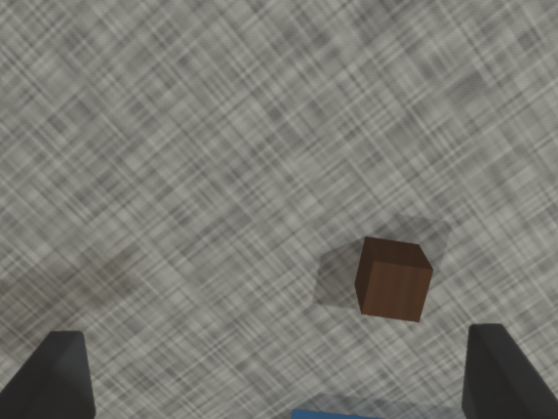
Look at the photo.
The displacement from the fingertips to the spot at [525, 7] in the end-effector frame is 0.101 m right, 0.076 m up and 0.134 m forward.
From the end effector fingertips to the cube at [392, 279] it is 0.125 m.
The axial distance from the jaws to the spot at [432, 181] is 0.136 m.
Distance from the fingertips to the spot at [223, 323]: 0.160 m.
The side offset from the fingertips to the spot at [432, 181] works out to 0.068 m right.
